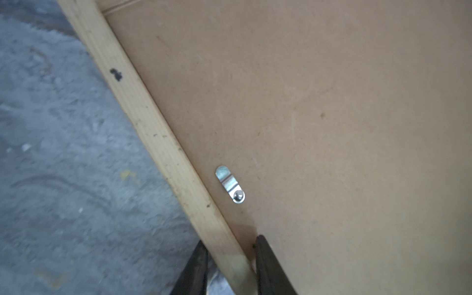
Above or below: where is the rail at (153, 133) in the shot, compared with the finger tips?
In the shot, the rail at (153, 133) is above the finger tips.

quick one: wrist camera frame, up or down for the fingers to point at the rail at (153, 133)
The gripper, to aim squarely at the rail, must move in the image up.

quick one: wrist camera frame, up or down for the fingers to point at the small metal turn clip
The gripper, to aim squarely at the small metal turn clip, must move in the image up.

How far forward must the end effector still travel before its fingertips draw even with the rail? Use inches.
Moving straight along its axis, the tool tip reaches the level of the rail after 0.7 in.

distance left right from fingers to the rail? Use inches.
The lateral shift required before the jaws line up with the rail is 1.5 in left.

